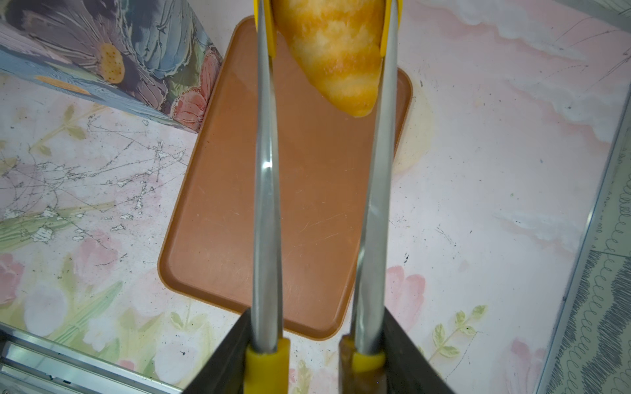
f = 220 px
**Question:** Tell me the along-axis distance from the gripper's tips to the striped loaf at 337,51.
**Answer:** Approximately 5.3 centimeters

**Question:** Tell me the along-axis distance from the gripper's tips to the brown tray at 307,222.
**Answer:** Approximately 20.5 centimeters

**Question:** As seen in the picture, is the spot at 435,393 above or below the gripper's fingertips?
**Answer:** Below

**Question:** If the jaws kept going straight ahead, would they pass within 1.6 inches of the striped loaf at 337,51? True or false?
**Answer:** False

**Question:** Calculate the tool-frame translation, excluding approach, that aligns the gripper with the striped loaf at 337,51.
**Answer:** 1.0 centimeters to the right, then 9.7 centimeters up

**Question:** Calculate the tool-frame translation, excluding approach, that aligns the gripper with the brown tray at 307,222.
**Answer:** 0.9 centimeters to the left, then 9.0 centimeters down

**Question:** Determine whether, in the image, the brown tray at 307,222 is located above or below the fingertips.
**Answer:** Above

